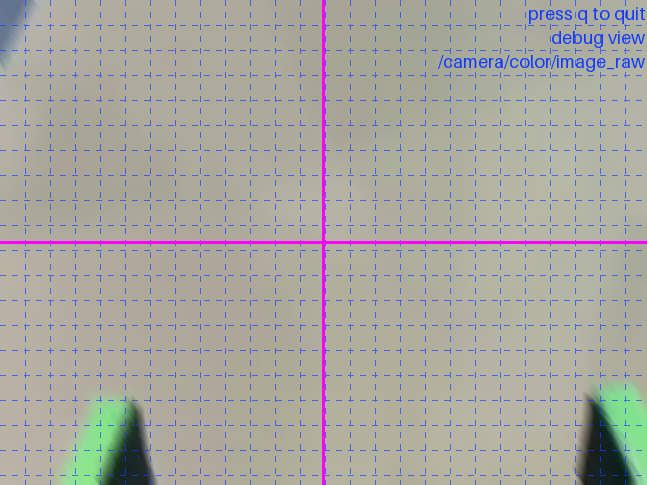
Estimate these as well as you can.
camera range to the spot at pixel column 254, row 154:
538mm
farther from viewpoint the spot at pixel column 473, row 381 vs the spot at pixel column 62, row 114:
the spot at pixel column 62, row 114
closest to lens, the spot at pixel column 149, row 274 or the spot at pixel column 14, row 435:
the spot at pixel column 14, row 435
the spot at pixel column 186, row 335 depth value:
454mm
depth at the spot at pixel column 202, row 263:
485mm
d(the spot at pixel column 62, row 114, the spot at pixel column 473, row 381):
354mm
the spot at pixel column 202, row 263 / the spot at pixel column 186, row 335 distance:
51mm
